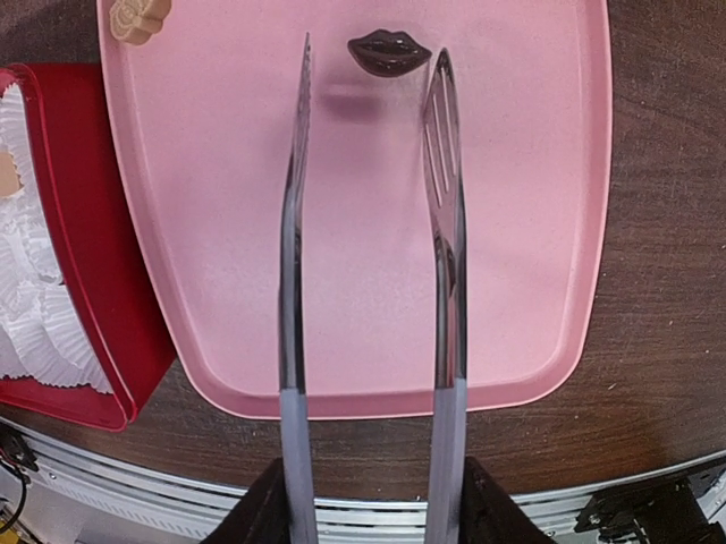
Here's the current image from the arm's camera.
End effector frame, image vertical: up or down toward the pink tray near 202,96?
Up in the wrist-cam view.
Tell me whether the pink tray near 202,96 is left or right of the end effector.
Looks like left.
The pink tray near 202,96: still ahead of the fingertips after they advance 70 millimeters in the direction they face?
Yep.
